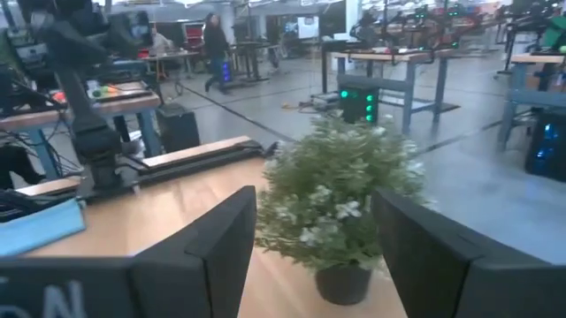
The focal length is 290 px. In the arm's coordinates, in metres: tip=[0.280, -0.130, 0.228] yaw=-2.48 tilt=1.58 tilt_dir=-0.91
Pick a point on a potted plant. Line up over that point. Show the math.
Potted plant: pixel (315, 224)
Where the gripper would land: below the picture
Offset right in the picture ~ 0.013 m
Offset up in the picture ~ 0.126 m
Picture right, in the arm's axes = (cos(yaw), sin(yaw)) = (cos(-2.48), sin(-2.48)) = (-0.789, -0.614)
Picture up, in the arm's axes = (-sin(yaw), cos(yaw)) = (0.614, -0.789)
Move = offset right * picture right + offset up * picture up = 0.013 * (-0.789, -0.614) + 0.126 * (0.614, -0.789) = (0.067, -0.107) m
New position = tip + move = (0.280, -0.130) + (0.067, -0.107) = (0.347, -0.237) m
Distance to move = sqrt(0.067**2 + (-0.107)**2) = 0.126 m
Lined up already (within 0.02 m)? 0.126 >= 0.02, so no
